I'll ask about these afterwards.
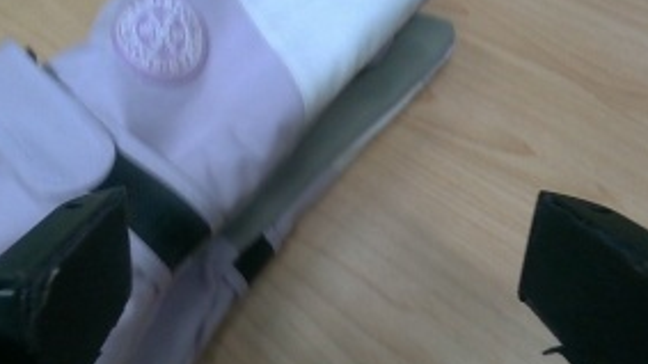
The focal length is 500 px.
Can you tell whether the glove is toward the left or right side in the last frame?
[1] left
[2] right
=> 1
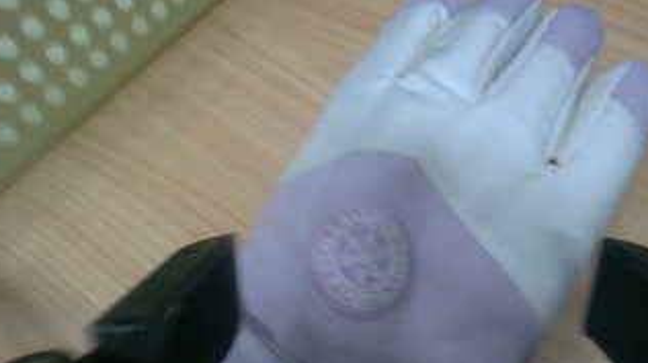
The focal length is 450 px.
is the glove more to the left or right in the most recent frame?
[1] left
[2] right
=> 2
